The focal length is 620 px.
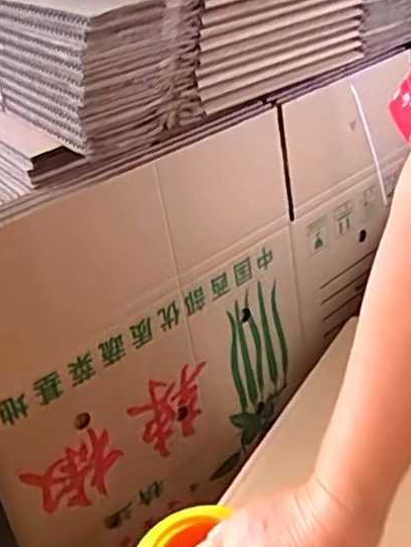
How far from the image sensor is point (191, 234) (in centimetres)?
79.7

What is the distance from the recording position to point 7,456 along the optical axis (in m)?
0.71

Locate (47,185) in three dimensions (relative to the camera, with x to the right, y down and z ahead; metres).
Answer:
(-0.178, -0.099, 0.683)

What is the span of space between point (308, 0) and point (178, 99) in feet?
0.81

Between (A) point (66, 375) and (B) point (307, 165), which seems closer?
(A) point (66, 375)

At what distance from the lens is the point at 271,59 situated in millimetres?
797

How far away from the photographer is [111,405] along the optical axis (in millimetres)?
787

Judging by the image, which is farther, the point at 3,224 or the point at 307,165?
the point at 307,165

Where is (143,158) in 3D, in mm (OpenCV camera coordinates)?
(-72, -134, 711)

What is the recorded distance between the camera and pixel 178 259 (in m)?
0.79

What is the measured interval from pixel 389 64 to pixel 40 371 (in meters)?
0.69

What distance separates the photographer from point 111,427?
2.609 ft

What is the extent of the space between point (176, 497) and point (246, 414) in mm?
158

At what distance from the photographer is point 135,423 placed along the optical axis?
822 millimetres

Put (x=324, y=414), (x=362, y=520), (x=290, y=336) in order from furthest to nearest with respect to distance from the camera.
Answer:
(x=290, y=336)
(x=324, y=414)
(x=362, y=520)

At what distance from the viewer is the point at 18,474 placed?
72.6 centimetres

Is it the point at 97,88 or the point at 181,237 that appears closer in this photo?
the point at 97,88

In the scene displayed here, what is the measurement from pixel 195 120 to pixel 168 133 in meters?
0.04

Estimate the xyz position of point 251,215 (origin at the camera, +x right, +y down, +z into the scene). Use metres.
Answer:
(0.063, -0.081, 0.863)

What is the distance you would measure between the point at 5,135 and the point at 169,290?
278 mm

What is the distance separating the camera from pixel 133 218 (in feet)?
2.40

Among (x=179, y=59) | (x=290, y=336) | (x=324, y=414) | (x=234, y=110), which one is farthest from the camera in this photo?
(x=290, y=336)

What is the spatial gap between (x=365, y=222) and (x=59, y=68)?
0.60m
